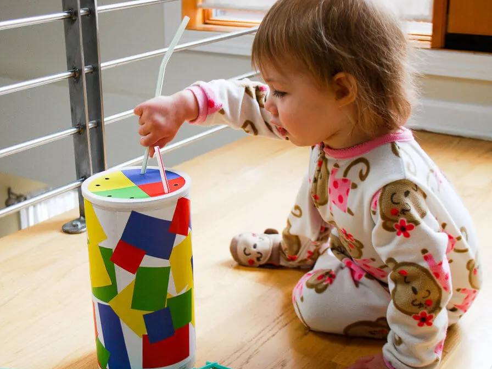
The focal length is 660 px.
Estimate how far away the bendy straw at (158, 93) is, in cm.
92.7
